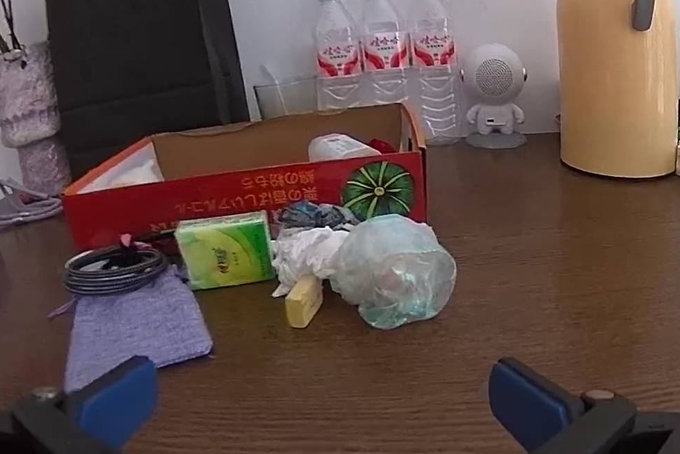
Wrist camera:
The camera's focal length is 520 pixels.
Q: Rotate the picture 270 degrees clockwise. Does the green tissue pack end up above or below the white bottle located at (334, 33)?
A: Below
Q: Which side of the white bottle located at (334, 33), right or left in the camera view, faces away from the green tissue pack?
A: Right
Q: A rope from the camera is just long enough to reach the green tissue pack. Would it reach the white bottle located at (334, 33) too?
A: No
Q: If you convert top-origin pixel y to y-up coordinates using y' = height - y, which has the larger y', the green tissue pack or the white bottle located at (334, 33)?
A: The white bottle
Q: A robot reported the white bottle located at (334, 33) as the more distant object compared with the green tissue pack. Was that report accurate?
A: Yes
